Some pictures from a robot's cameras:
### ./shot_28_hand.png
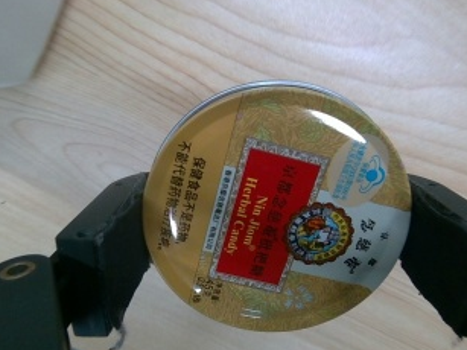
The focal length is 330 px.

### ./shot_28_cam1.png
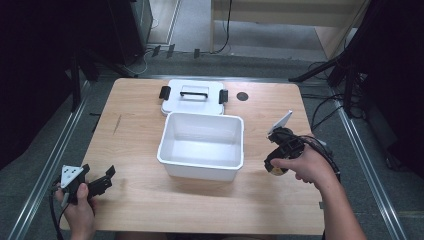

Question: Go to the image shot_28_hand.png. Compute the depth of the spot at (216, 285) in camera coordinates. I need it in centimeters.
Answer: roughly 9.0 cm

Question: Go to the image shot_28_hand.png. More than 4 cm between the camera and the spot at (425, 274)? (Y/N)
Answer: Y

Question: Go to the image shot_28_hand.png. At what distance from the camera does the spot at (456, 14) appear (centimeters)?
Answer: roughly 14.8 cm

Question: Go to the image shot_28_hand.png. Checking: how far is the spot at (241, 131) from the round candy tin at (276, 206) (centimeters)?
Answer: roughly 2.1 cm

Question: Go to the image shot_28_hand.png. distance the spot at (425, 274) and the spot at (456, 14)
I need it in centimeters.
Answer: roughly 13.1 cm

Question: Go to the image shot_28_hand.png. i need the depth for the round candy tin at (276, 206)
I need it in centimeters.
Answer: roughly 8.4 cm

